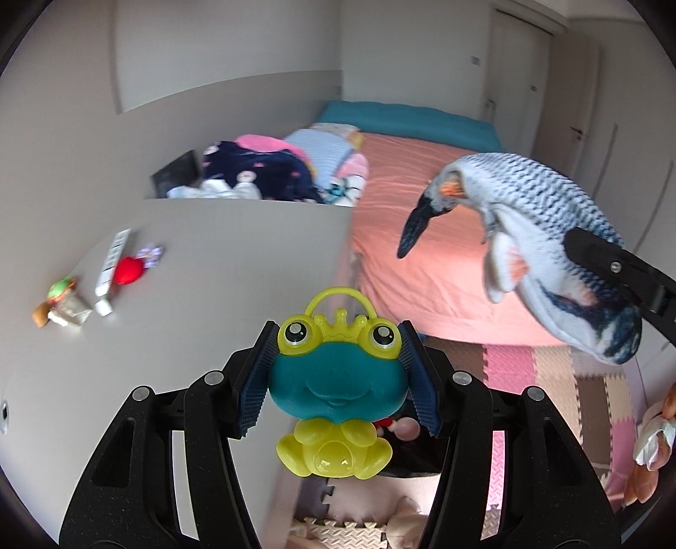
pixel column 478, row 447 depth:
47 mm
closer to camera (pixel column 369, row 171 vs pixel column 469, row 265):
pixel column 469, row 265
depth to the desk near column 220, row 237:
355 mm
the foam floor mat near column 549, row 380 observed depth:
842 mm
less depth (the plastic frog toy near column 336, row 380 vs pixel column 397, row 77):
the plastic frog toy near column 336, row 380
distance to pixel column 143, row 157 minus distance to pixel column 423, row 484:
-198 mm
